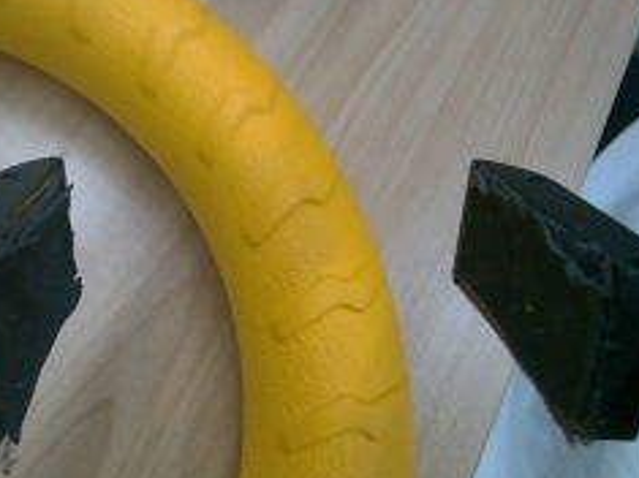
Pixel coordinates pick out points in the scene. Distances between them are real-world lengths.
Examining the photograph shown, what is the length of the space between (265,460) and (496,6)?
20.3cm

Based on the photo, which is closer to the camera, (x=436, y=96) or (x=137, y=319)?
(x=137, y=319)

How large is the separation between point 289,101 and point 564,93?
14.1 cm

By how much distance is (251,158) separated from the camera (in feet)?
0.474

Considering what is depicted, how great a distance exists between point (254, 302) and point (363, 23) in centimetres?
12.9

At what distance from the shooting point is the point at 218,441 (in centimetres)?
16.1

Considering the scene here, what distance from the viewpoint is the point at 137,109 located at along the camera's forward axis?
149 mm

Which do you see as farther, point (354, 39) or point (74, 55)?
point (354, 39)

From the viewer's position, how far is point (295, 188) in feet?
0.474

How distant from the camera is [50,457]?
14.4 centimetres

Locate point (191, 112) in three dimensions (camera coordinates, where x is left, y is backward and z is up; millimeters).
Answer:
(32, -145, 32)

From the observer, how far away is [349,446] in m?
0.133

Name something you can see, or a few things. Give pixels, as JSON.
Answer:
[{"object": "ring", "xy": [292, 218]}]

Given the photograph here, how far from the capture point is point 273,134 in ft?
0.481

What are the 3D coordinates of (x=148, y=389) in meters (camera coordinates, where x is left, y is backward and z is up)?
(0.047, -0.158, -0.041)

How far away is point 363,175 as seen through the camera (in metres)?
0.203

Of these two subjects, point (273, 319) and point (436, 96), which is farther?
point (436, 96)

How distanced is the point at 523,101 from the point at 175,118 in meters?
0.149
